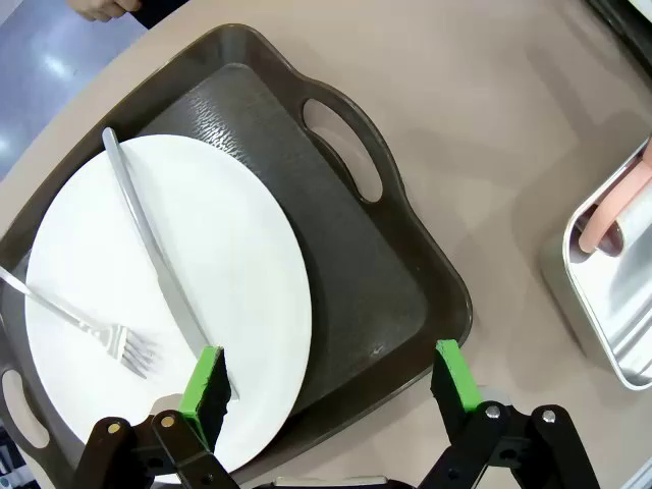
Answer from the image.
| lens-to-surface at <15, 174> distance (m) | 0.29 |
| the plate near <233, 255> distance from viewpoint (m) | 0.23 |
| depth of the knife near <154, 255> (m) | 0.24 |
| distance the surface at <200, 306> to the surface at <454, 152> (m) | 0.20 |
| the surface at <284, 183> or the surface at <402, 204> in front | surface at <402, 204> |
| the surface at <225, 107> depth estimate (m) | 0.26 |
| the surface at <200, 306> camera depth (m) | 0.24 |
| the surface at <454, 152> distance to camera (m) | 0.24 |
